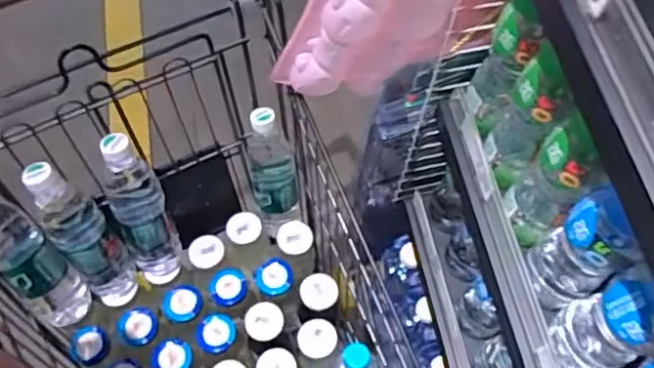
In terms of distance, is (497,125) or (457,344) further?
(457,344)

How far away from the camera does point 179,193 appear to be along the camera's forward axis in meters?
0.828

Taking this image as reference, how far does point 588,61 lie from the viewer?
0.437 meters

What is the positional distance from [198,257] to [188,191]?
9.2 centimetres

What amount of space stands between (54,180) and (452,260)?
0.540 metres

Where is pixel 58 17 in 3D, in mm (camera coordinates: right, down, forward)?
(-568, -353, 1291)

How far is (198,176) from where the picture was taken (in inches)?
31.68

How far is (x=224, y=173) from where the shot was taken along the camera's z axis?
817 millimetres

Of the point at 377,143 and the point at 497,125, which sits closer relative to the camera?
the point at 497,125

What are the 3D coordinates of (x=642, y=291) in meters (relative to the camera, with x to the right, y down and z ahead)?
(0.219, 0.075, 0.431)

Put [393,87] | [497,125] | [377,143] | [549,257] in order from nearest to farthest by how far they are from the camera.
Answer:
[549,257] → [497,125] → [393,87] → [377,143]

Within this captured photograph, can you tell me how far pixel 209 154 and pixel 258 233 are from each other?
129mm

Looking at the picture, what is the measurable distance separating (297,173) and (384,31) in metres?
0.261

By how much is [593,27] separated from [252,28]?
0.430 metres

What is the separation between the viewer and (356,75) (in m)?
0.714

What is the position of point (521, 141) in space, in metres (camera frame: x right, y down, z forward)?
(0.195, -0.043, 0.619)

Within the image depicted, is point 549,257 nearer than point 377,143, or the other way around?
point 549,257

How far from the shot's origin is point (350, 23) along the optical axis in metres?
0.570

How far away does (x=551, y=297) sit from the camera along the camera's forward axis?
59.1 centimetres

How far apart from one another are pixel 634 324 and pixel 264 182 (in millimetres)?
521

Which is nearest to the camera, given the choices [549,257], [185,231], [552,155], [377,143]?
[552,155]

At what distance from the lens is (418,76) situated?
2.252ft

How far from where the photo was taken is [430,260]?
0.888m
